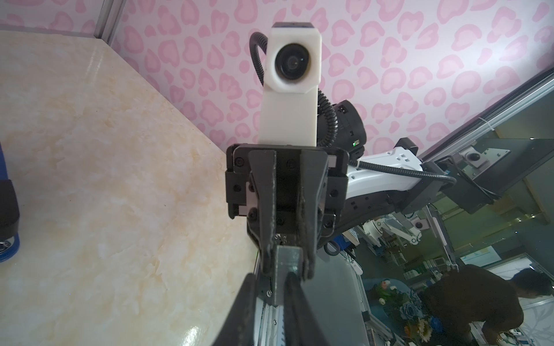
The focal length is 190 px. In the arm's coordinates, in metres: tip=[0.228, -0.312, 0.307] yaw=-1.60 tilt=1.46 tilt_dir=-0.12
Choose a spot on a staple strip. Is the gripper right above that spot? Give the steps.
Staple strip: pixel (287, 258)
Where the gripper would land: (268, 284)
Gap right in the picture ≈ -0.003 m
Gap up in the picture ≈ 0.003 m
Picture right, in the arm's axes = (cos(yaw), sin(yaw)) = (cos(-1.60), sin(-1.60)) = (-0.029, -1.000)
Picture up, in the arm's axes = (-sin(yaw), cos(yaw)) = (1.000, -0.029)
Move = gap right · picture right + gap up · picture up = -0.003 · (-0.029, -1.000) + 0.003 · (1.000, -0.029) = (0.003, 0.003) m
New position = tip + move = (0.228, -0.312) + (0.003, 0.003) = (0.231, -0.309) m
Distance to move = √(0.003² + 0.003²) = 0.004 m
Lined up (within 0.02 m)? 0.004 < 0.02, so yes
